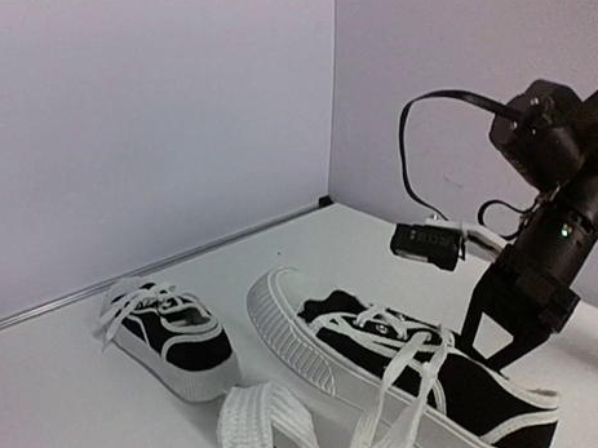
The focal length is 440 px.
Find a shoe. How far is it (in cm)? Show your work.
Pixel: (159, 324)
Edge pixels: (151, 370), (198, 299)
Size in pixels = sqrt((198 - 151)**2 + (370 - 299)**2) = 85 px
Real size ~ 9.8 cm
Distance from the camera = focal length * real size / size in pixels = 440 * 9.8 / 85 = 50.7 cm
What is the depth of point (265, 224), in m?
0.89
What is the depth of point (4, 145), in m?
0.53
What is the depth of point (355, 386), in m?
0.25
